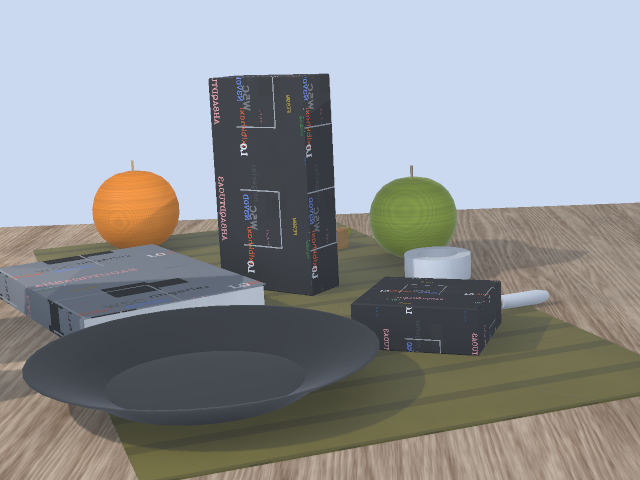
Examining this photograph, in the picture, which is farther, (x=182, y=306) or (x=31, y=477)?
(x=182, y=306)

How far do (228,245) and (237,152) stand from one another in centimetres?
7.7

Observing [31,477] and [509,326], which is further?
[509,326]

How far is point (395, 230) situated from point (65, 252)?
33.7 cm

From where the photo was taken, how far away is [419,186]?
902mm

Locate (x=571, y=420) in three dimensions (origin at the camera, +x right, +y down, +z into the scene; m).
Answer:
(0.127, 0.091, 0.541)

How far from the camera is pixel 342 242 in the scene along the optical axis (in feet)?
3.219

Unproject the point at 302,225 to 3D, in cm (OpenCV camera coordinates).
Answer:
(-1.3, -1.1, 80.7)

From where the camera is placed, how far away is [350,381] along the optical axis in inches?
24.15

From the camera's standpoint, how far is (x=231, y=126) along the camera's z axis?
2.717 ft

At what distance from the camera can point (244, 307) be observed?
2.311 feet

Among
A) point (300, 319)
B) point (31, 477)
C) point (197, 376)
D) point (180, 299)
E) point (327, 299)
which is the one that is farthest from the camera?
point (327, 299)

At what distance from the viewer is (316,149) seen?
80.3 cm

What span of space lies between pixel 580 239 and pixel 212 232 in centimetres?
36.9

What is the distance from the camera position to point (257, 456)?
51.1 centimetres

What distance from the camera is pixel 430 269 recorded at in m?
0.832

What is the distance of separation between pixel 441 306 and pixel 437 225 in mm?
251
